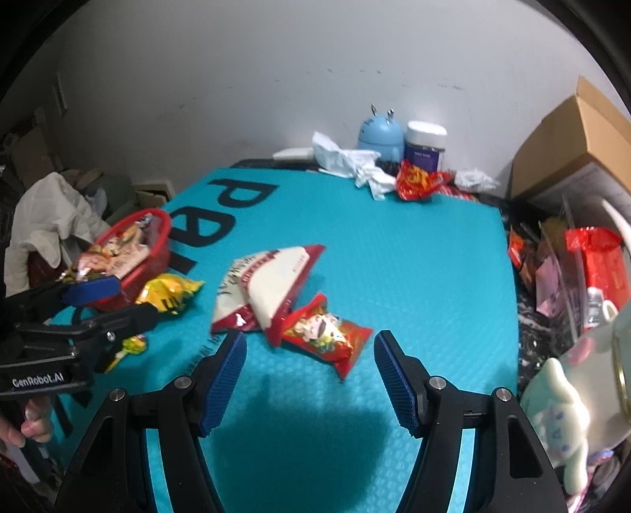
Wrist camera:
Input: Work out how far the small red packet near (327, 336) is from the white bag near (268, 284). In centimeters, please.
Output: Estimated: 5.9 centimeters.
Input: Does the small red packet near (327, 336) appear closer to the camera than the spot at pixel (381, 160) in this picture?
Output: yes
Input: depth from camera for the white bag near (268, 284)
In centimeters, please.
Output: The camera is 18.4 centimeters from the white bag near (268, 284).
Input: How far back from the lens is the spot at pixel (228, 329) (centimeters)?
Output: 20.5 centimeters, roughly.
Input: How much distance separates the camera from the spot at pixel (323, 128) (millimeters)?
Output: Approximately 439 millimeters.
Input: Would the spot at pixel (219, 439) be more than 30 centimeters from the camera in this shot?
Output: no
